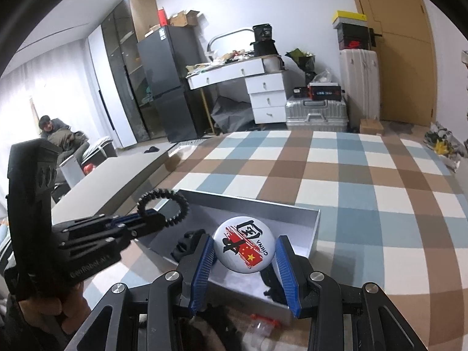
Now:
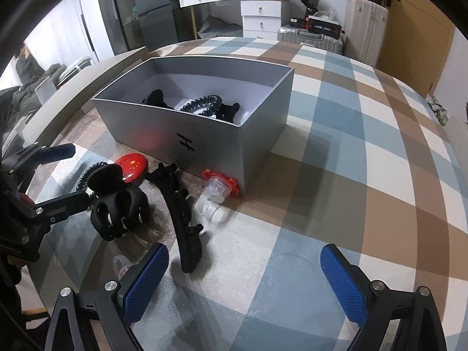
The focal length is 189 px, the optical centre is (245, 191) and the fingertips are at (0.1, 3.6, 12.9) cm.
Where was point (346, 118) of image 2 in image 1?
[365, 224]
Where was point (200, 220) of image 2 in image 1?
out of view
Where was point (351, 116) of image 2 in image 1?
[369, 220]
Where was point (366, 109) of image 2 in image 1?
[382, 203]
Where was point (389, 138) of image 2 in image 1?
[405, 230]
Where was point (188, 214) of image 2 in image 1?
[239, 346]
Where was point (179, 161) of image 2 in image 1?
[226, 304]
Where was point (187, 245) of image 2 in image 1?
out of view
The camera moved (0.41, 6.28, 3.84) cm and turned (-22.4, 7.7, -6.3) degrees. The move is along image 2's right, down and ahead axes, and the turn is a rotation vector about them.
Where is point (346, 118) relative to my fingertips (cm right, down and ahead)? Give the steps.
Same point in image 1: (365, 224)
Lens distortion: too large to triangulate
Depth by eye ≈ 19.6 cm
Right of the camera ≈ 12.5 cm
Down from the camera ≈ -9.0 cm
Offset = (right, down, depth) - fingertips = (12.5, -9.0, 19.6) - (0.1, 3.6, 12.9) = (12.4, -12.6, 6.7) cm
If I closed now, would that point be between the fingertips? no
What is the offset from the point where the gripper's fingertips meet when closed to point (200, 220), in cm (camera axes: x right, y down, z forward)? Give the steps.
Same point in image 1: out of view, so can't triangulate
Depth by eye ≈ 13.3 cm
Right of the camera = (x - centre x) · depth / focal length = (200 - 245) · 13.3 / 189 = -3.2 cm
Down from the camera = (y - centre y) · depth / focal length = (220 - 191) · 13.3 / 189 = 2.0 cm
Offset = (right, down, depth) - fingertips = (-3.2, 2.0, 13.3) - (0.1, 3.6, 12.9) = (-3.3, -1.6, 0.4) cm
If I closed now, would that point be between the fingertips? maybe
